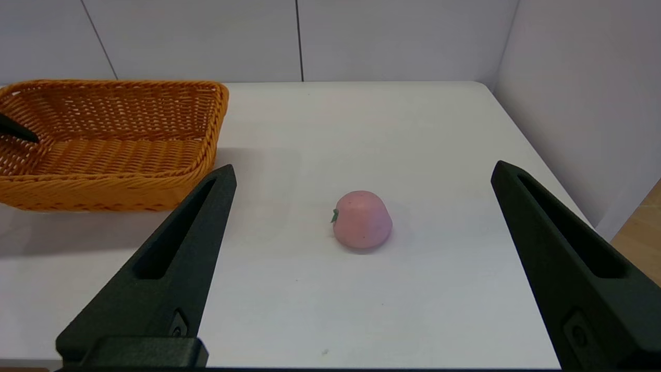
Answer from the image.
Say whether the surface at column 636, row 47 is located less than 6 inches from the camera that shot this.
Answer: No.
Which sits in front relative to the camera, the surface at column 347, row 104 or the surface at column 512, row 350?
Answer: surface at column 512, row 350
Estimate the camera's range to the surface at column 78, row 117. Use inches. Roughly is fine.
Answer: 18
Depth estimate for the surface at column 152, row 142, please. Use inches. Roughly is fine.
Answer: 19
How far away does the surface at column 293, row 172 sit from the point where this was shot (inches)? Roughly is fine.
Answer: 17
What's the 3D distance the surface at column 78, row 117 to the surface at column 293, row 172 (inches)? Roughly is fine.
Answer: 12
